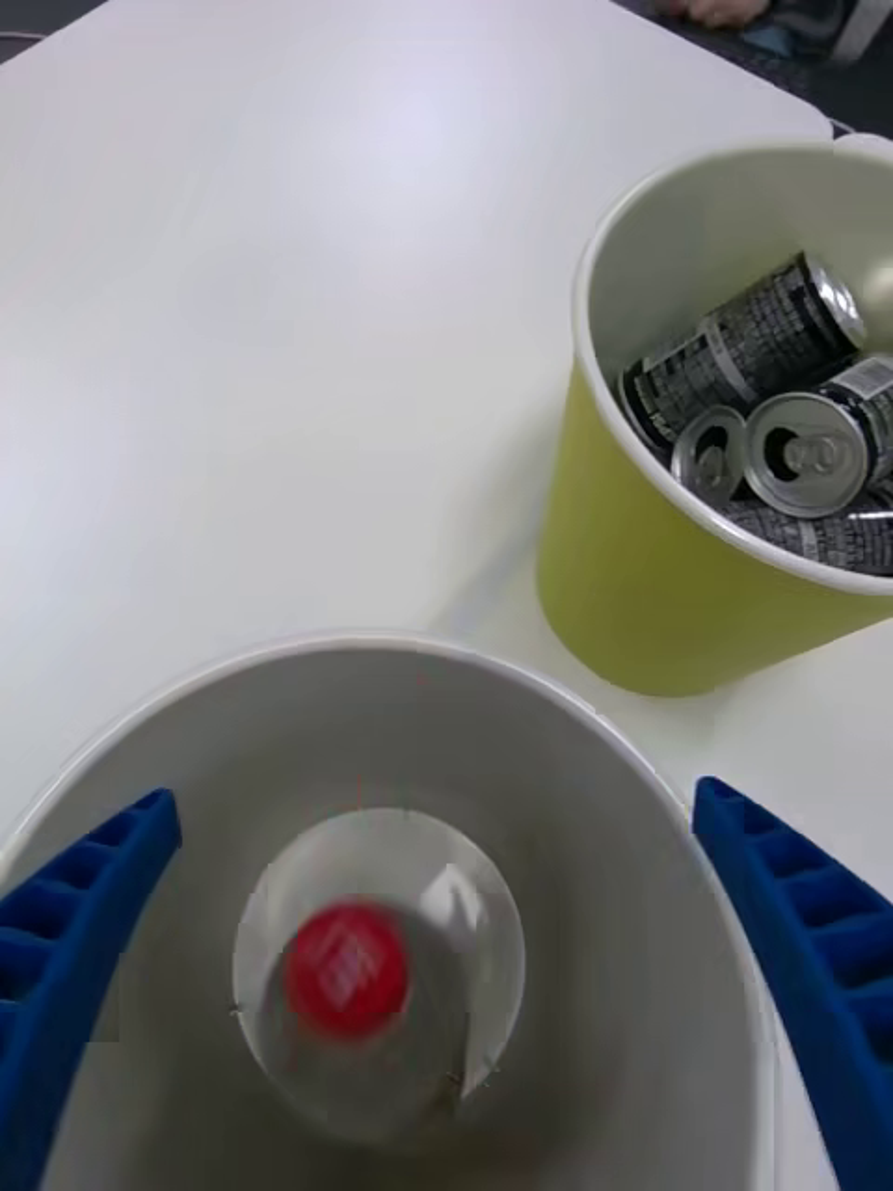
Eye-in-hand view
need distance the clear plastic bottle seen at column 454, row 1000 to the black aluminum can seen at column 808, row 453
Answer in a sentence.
The distance from the clear plastic bottle seen at column 454, row 1000 to the black aluminum can seen at column 808, row 453 is 309mm.
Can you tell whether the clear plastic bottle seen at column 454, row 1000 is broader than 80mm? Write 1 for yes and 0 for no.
1
